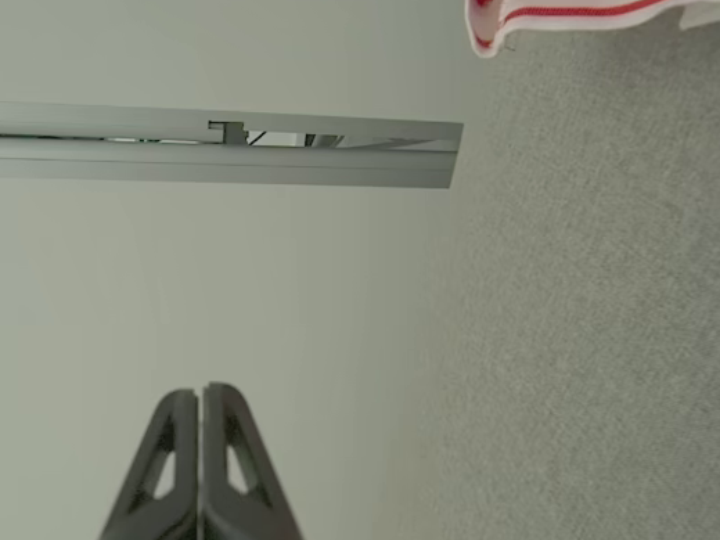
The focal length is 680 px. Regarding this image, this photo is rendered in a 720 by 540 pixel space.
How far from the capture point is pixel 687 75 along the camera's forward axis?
0.708 feet

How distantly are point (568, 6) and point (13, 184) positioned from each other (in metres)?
0.470

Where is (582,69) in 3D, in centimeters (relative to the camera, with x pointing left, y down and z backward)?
(-7.7, -7.2, -27.2)

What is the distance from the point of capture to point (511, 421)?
307mm

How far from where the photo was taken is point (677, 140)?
21.8 centimetres

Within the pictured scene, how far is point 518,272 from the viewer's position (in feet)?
1.023

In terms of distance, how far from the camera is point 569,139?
10.84 inches

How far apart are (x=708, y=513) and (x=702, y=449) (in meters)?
0.016

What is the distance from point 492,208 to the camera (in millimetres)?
347

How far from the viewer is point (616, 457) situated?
0.234 meters

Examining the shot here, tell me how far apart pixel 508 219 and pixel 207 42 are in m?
0.316

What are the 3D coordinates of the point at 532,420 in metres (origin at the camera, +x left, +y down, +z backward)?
(-0.065, 0.059, -0.290)

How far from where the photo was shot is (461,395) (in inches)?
14.69

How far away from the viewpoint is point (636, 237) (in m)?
0.234

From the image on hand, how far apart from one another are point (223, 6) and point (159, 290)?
0.819 ft

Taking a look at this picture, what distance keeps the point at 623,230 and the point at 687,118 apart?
1.54 inches

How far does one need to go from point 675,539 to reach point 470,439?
0.495ft

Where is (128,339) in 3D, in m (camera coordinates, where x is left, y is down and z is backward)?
(0.216, 0.066, -0.614)
